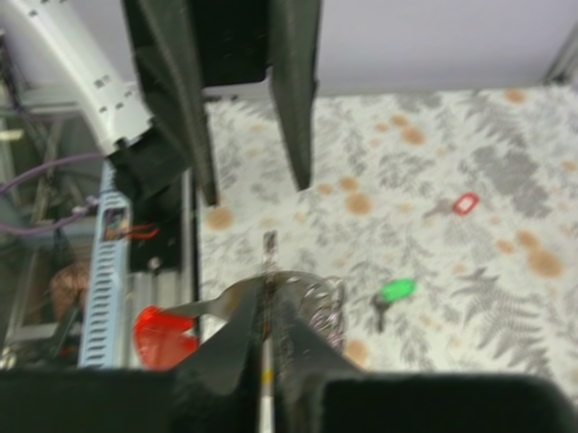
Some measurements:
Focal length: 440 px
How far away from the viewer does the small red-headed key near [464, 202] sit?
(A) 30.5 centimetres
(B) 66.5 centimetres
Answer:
(B)
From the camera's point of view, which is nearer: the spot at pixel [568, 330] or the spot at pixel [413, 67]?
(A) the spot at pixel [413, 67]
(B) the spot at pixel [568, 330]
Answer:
(B)
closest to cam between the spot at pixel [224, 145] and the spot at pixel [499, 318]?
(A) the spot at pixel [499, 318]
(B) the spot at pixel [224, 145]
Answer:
(A)
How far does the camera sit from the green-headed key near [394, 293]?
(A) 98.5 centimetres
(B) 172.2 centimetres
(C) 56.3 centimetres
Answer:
(C)
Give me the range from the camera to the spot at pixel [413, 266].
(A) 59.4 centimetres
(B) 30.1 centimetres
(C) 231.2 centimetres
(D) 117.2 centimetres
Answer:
(A)
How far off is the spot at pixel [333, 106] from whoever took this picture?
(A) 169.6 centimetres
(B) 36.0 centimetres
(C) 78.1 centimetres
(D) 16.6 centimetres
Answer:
(C)
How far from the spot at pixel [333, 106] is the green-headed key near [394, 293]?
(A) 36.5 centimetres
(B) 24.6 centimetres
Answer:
(A)
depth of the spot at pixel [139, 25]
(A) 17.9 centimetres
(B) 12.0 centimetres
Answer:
(A)
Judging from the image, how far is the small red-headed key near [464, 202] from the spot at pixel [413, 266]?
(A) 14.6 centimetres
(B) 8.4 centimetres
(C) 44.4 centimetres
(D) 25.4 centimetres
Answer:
(A)
